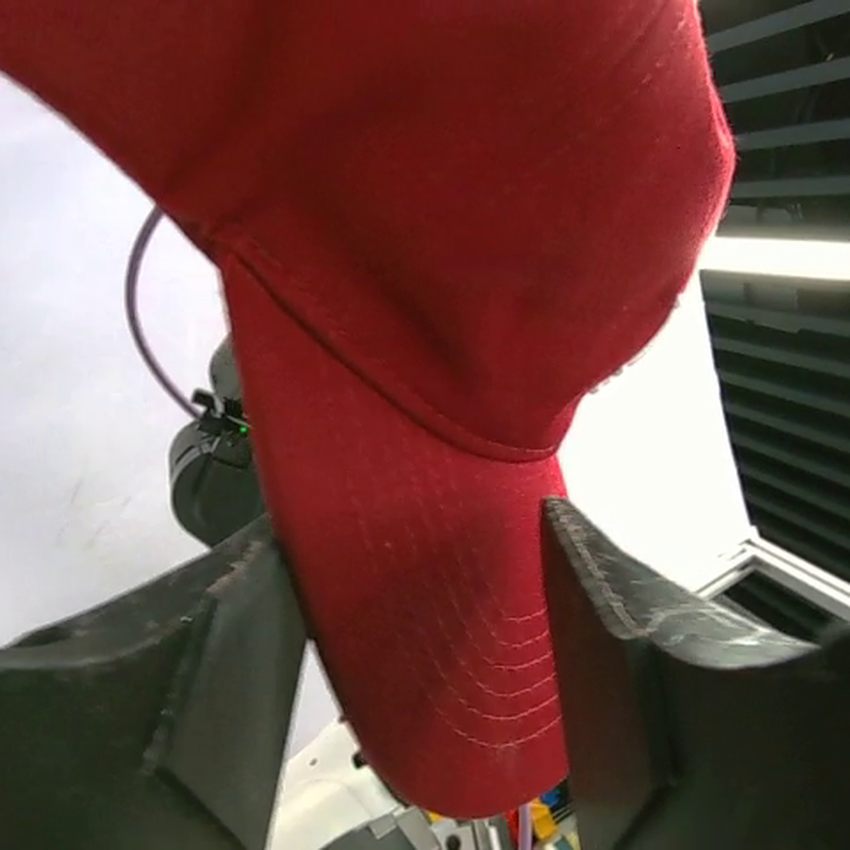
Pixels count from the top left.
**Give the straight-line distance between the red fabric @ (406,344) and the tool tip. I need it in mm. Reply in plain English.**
The gap from the gripper tips to the red fabric @ (406,344) is around 39 mm.

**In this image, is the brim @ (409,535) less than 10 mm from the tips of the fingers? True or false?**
false

